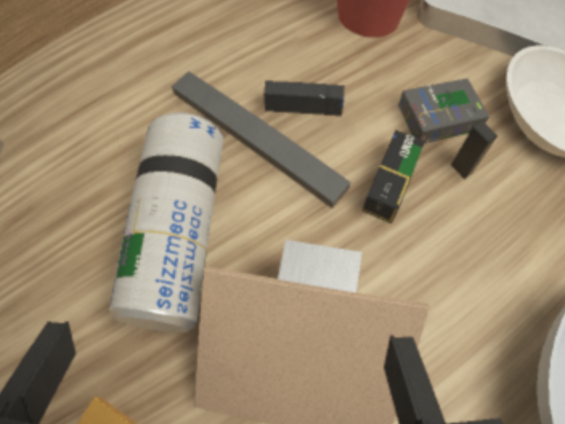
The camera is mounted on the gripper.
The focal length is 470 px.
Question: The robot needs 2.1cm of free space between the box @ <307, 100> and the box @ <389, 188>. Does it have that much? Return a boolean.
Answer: true

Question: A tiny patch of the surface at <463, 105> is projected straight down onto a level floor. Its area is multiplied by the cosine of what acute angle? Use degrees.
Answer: 0

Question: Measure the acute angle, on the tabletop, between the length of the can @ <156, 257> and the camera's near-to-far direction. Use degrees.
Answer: 8

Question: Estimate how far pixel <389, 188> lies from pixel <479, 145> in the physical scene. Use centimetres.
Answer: 6.7

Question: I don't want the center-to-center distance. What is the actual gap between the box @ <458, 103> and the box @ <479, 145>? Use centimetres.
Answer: 1.8

